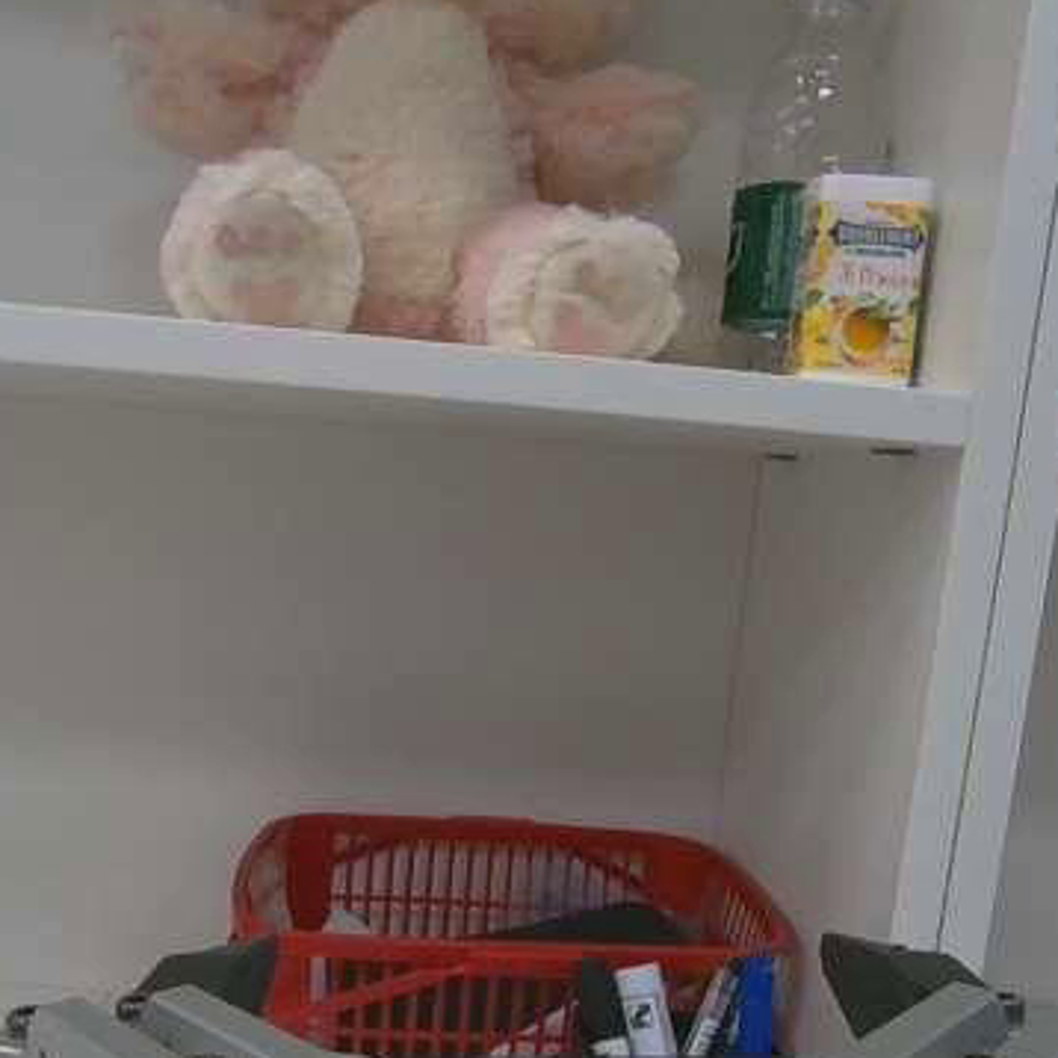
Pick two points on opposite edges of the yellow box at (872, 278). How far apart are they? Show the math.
Real size: about 4.5 cm
Endpoints: (798, 271), (922, 283)
Size in the image = sqrt((922 - 798)^2 + (283 - 271)^2) = 125 px
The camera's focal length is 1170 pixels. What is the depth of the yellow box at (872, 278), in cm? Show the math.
Distance = focal length * real size / size in the image = 1170 * 4.5 / 125 = 42.1 cm
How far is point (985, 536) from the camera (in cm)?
40.7
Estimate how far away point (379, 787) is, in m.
0.652
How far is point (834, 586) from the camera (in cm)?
51.6
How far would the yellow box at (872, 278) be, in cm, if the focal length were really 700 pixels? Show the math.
Distance = focal length * real size / size in the image = 700 * 4.5 / 125 = 25.2 cm
